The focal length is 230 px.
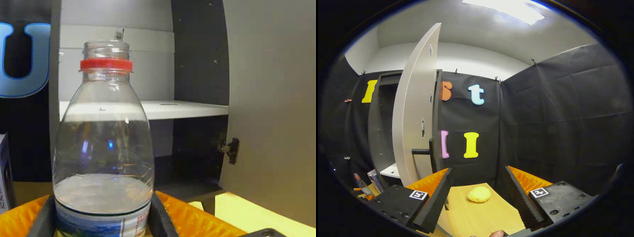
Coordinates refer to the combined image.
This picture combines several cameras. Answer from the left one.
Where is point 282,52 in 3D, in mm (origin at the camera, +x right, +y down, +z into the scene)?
(219, -113, 330)

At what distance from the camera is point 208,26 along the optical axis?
0.513 m

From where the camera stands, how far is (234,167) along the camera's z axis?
458mm

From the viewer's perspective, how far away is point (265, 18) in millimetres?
346

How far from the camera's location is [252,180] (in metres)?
0.409

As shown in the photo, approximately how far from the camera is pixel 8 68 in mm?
603

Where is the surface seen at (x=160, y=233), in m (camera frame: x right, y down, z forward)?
(0.006, 0.071, 0.110)

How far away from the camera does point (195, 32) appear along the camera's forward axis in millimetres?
572

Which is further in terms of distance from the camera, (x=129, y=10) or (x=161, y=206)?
(x=129, y=10)

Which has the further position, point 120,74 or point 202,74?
point 202,74

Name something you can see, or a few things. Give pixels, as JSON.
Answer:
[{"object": "table", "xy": [272, 218]}]

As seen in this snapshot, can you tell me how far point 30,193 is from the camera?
1.994 feet

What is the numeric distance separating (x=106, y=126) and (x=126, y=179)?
0.108ft

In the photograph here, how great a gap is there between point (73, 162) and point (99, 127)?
25mm

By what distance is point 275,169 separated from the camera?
1.185ft

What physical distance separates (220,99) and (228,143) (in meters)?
0.115

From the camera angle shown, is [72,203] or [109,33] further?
[109,33]

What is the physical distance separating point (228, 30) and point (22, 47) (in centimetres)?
62.5
